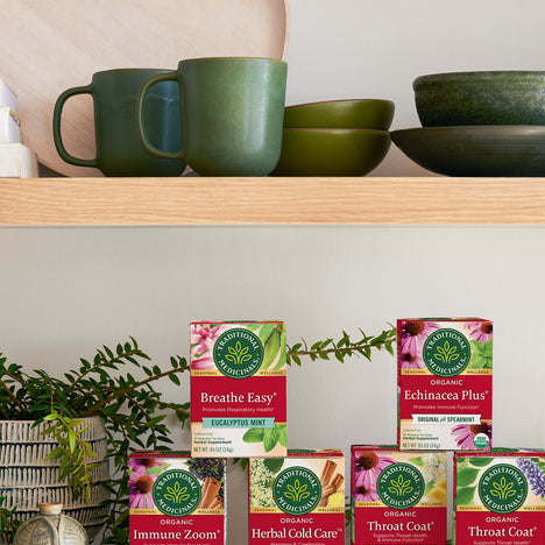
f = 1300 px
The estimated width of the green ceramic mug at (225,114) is 13 cm.
